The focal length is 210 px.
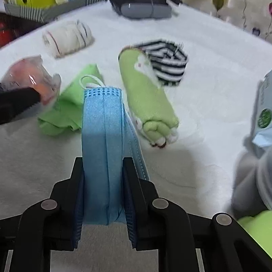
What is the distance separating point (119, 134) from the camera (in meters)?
0.115

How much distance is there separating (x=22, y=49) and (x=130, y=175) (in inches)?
12.95

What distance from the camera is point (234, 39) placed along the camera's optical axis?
399mm

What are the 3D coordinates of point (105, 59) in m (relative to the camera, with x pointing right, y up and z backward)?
(-0.045, 0.116, -0.301)

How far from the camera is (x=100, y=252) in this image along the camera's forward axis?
14.2 centimetres

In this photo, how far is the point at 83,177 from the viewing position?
10.2 centimetres

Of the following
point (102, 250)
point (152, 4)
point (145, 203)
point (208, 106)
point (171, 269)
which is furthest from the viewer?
point (152, 4)

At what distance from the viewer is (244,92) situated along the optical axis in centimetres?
28.3

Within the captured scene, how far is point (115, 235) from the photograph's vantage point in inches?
6.01

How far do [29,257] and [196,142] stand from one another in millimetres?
196

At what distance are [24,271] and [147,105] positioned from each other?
0.155 metres

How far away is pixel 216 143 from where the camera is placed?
0.219 metres

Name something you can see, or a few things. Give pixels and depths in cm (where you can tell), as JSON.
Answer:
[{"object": "dark headset", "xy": [142, 4], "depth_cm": 38.6}, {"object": "rolled green cloth", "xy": [145, 101], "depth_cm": 17.9}, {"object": "rolled cream cloth", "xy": [68, 38], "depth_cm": 27.7}, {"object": "striped black-and-white band", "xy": [167, 62]}, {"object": "table", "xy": [21, 155], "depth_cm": 18.5}, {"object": "crumpled green packet", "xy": [65, 108], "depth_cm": 21.1}]

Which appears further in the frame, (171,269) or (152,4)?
(152,4)

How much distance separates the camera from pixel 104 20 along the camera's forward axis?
404 millimetres

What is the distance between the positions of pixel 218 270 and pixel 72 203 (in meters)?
0.063

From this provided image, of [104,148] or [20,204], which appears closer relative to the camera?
[104,148]

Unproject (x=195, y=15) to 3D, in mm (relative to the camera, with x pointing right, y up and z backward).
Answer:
(167, 304, -466)
